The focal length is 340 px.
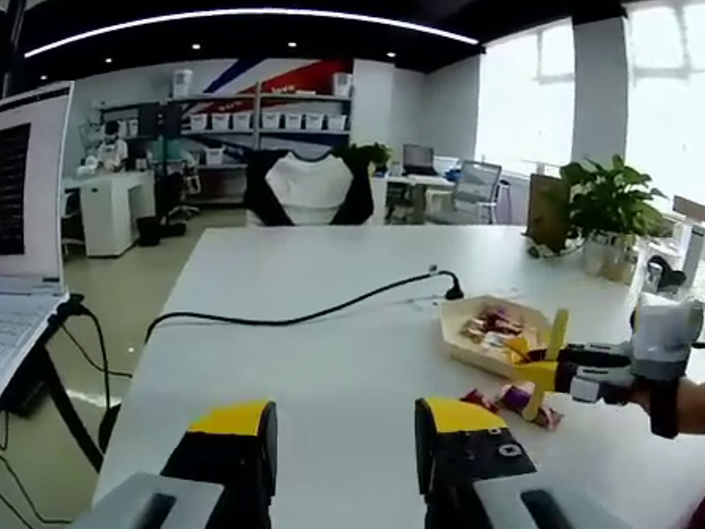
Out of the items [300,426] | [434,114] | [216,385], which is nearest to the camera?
[300,426]

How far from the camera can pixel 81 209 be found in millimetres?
2324

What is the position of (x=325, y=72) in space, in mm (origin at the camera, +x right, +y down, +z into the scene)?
(-413, -2977, 4544)

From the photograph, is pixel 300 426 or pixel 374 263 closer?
pixel 300 426

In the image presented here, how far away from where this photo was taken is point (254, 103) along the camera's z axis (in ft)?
14.324

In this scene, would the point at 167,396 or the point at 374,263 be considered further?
the point at 374,263

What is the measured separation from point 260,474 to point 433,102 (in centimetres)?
559.1

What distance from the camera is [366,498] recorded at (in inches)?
9.21

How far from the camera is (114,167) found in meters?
3.274

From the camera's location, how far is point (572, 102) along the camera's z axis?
2322mm

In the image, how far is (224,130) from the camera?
14.162 ft

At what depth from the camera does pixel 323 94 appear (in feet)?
15.019

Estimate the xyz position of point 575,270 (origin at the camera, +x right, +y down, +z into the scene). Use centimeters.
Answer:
(66.2, 2.1, 82.8)

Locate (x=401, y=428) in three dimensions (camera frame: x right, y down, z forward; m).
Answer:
(0.051, 0.171, 0.316)

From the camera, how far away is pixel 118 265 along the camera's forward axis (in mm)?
2506

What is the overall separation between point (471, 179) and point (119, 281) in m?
3.144

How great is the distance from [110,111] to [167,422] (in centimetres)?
566.4

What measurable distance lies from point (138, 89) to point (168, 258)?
3.302 m

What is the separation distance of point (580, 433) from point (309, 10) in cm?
378.5

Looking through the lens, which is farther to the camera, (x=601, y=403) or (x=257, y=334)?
(x=257, y=334)

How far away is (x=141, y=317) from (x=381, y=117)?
14.098 ft

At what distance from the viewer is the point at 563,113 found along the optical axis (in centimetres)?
247.6

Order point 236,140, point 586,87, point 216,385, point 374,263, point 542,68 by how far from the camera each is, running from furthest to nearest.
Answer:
point 236,140, point 542,68, point 586,87, point 374,263, point 216,385
